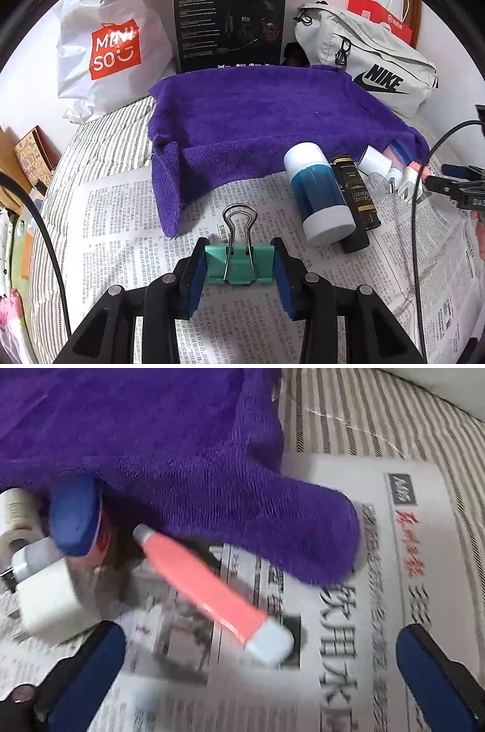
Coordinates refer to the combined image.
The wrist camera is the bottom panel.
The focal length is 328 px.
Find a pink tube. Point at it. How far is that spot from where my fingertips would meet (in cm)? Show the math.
Where the fingertips would meet: at (263, 622), depth ≈ 12.9 cm
Pink tube: at (209, 591), depth ≈ 12.8 cm
Ahead = object depth - fingertip depth = 12.8 - 12.9 = -0.1 cm
Right of the fingertips ≈ -2.2 cm
Down from the fingertips ≈ -1.3 cm
Total distance = √(ahead² + right² + down²) = √((-0.1)² + (-2.2)² + (-1.3)²) = 2.6 cm
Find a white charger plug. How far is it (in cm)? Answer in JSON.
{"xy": [52, 596], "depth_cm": 11.2}
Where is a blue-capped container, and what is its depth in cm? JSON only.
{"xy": [76, 524], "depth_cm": 12.1}
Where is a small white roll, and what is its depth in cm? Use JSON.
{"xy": [15, 524], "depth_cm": 12.7}
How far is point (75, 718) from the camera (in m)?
0.067
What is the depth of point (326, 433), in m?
0.194
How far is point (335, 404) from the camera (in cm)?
21.1
